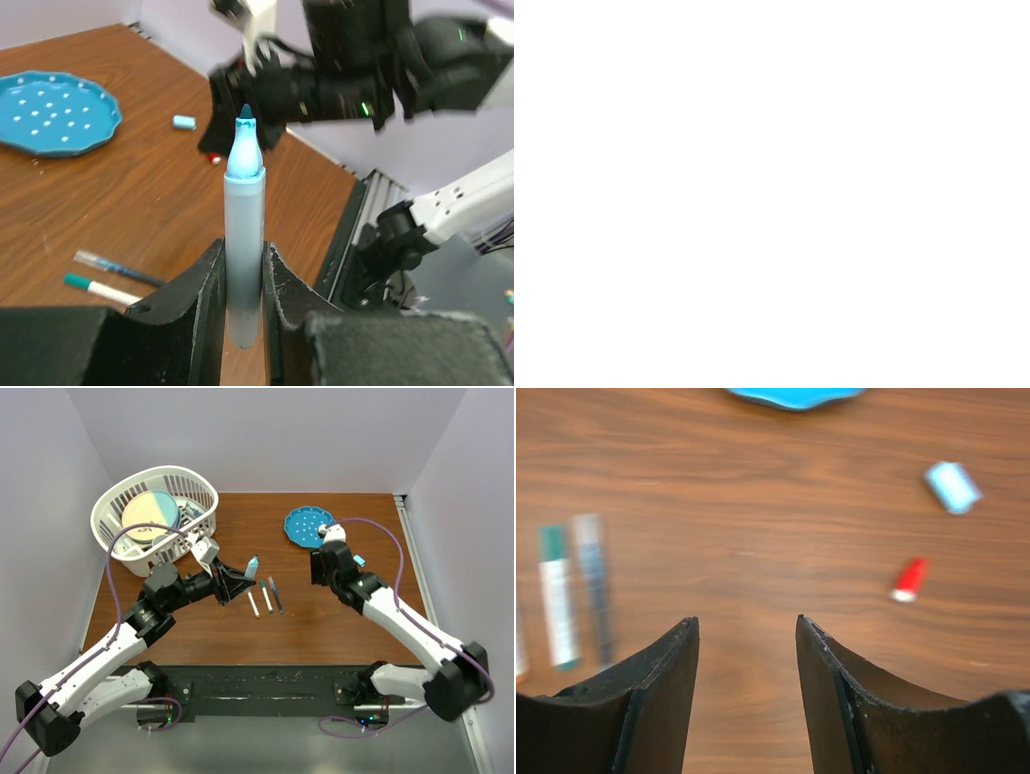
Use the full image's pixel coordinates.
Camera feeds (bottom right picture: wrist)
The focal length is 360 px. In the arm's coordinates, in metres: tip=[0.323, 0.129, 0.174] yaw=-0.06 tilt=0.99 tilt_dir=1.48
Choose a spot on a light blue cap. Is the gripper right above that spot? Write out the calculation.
Light blue cap: pixel (951, 485)
Spot straight below the gripper: (739, 623)
Error right in the image ~ 0.184 m
Error up in the image ~ 0.119 m
Image right, in the arm's axes = (cos(yaw), sin(yaw)) = (cos(-0.06), sin(-0.06)) = (0.998, -0.060)
Image up, in the arm's axes = (-sin(yaw), cos(yaw)) = (0.060, 0.998)
Move = error right * image right + error up * image up = 0.184 * (0.998, -0.060) + 0.119 * (0.060, 0.998) = (0.191, 0.108) m
Goal = tip + move = (0.323, 0.129) + (0.191, 0.108) = (0.514, 0.237) m
Distance to move = sqrt(0.191**2 + 0.108**2) = 0.219 m
Lined up (within 0.02 m)? 0.219 >= 0.02, so no
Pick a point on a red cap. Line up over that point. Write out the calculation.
Red cap: pixel (909, 579)
Spot straight below the gripper: (739, 623)
Error right in the image ~ 0.147 m
Error up in the image ~ 0.038 m
Image right, in the arm's axes = (cos(yaw), sin(yaw)) = (cos(-0.06), sin(-0.06)) = (0.998, -0.060)
Image up, in the arm's axes = (-sin(yaw), cos(yaw)) = (0.060, 0.998)
Move = error right * image right + error up * image up = 0.147 * (0.998, -0.060) + 0.038 * (0.060, 0.998) = (0.149, 0.029) m
Goal = tip + move = (0.323, 0.129) + (0.149, 0.029) = (0.472, 0.158) m
Distance to move = sqrt(0.149**2 + 0.029**2) = 0.152 m
Lined up before moving (within 0.02 m)? 0.152 >= 0.02, so no
